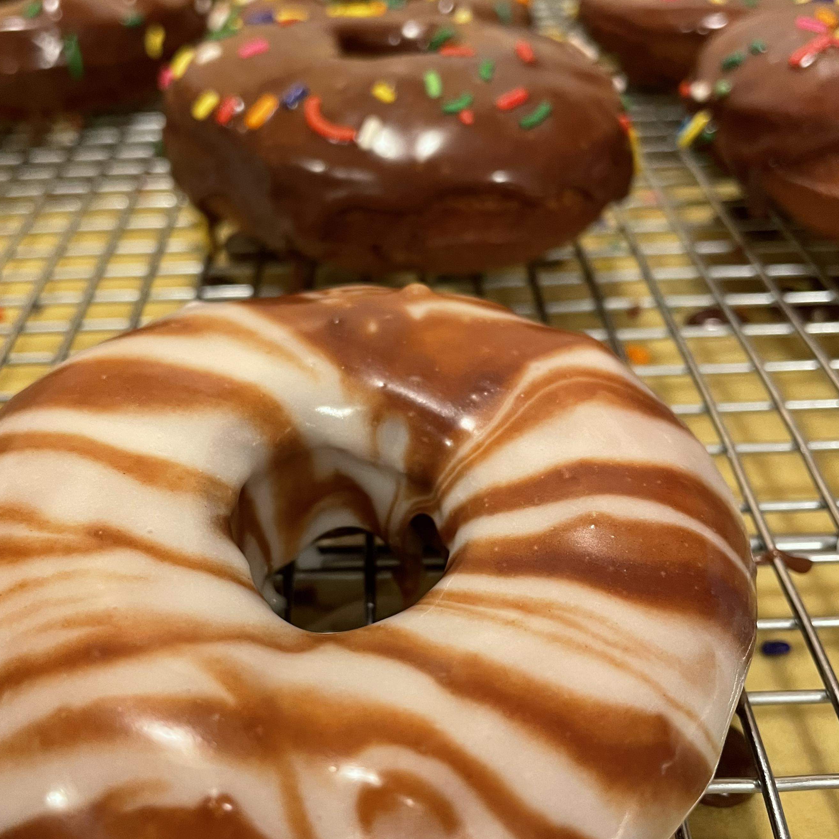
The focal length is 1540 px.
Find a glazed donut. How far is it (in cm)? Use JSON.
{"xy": [398, 138], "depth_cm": 25.0}
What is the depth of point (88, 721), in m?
0.158
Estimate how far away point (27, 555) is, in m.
0.170
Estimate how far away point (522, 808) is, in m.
0.157
